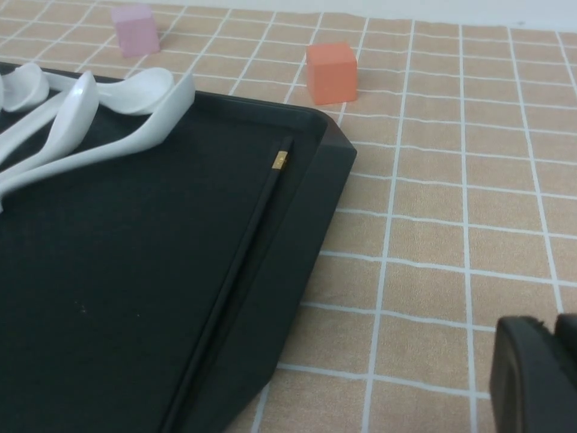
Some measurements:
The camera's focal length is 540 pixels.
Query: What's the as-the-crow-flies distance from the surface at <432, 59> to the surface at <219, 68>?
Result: About 0.196 m.
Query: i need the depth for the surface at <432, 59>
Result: About 0.504 m.
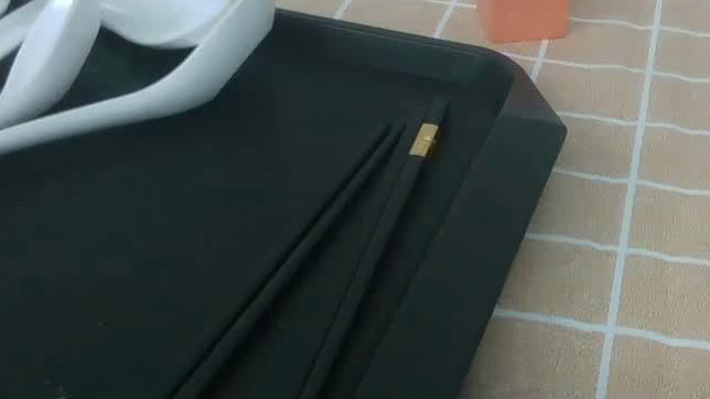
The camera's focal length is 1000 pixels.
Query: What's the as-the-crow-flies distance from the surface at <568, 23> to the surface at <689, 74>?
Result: About 0.064 m.
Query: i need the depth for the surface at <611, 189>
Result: About 0.370 m.
